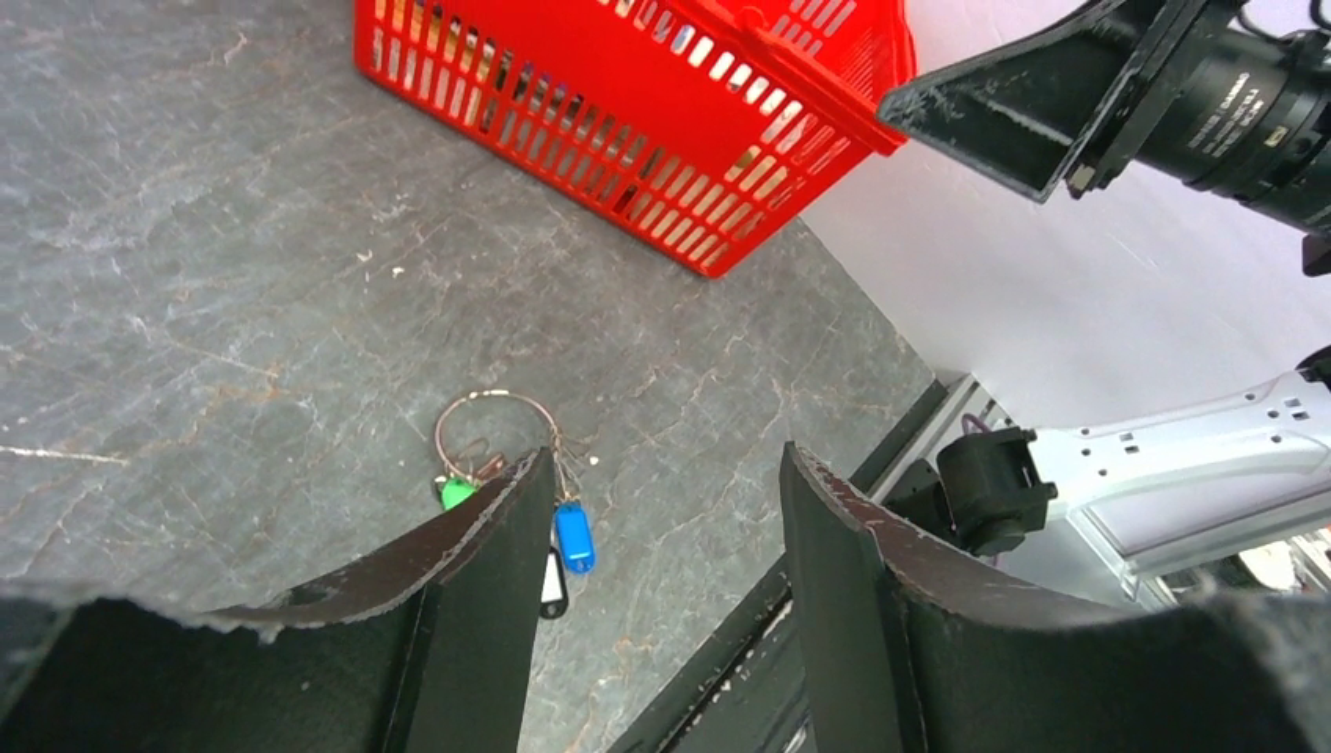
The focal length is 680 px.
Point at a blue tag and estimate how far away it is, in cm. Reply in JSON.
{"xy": [570, 518], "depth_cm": 46.7}
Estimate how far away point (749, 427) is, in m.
0.606
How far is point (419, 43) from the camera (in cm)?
54.1
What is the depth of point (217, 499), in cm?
36.9
